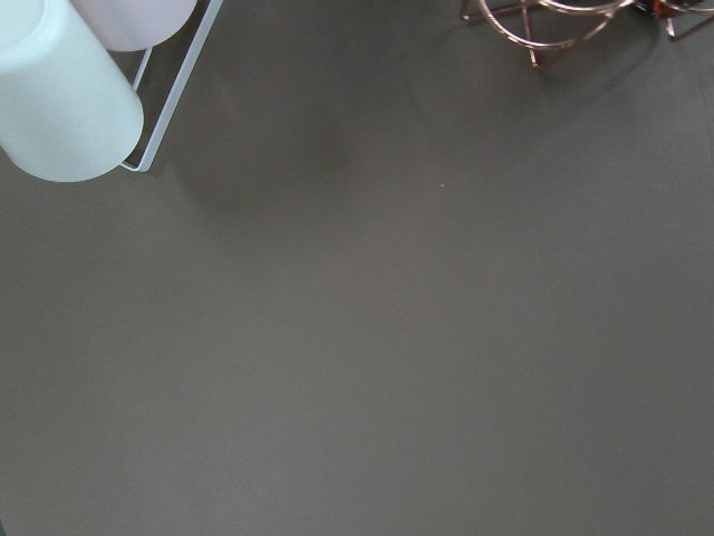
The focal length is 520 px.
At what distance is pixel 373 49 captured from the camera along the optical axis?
0.40m

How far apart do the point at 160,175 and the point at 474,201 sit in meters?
0.25

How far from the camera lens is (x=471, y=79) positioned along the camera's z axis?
1.292ft

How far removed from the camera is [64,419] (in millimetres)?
462

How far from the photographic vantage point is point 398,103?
40.0 centimetres

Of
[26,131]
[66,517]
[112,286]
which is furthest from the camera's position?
[66,517]

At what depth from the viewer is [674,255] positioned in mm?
404

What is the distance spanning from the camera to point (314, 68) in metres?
0.40

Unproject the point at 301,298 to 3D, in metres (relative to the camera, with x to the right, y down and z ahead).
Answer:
(-0.046, 0.023, 0.430)

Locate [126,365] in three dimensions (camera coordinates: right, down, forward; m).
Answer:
(-0.200, 0.082, 0.450)

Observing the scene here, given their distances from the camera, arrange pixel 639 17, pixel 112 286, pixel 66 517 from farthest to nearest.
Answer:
pixel 66 517, pixel 112 286, pixel 639 17

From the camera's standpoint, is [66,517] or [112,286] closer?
[112,286]

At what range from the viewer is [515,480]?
442 millimetres

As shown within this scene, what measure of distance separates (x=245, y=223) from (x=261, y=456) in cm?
20.3

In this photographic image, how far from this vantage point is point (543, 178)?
402 mm

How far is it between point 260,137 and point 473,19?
0.605 ft

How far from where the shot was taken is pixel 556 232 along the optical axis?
40.8cm

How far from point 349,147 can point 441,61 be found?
94 millimetres

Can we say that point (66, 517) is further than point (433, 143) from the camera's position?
Yes

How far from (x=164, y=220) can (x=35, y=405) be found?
8.27 inches

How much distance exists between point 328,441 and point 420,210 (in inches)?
8.37

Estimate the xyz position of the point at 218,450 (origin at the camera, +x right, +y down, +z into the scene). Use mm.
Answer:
(-123, 158, 457)

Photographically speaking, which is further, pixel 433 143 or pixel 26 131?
pixel 433 143
